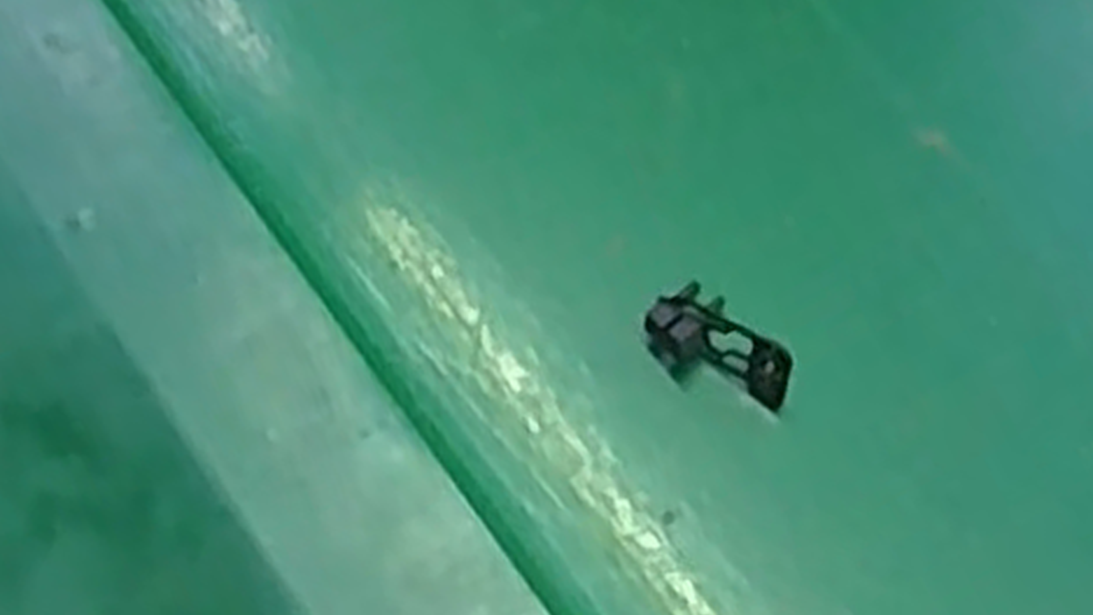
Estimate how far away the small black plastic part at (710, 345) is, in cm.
42.2
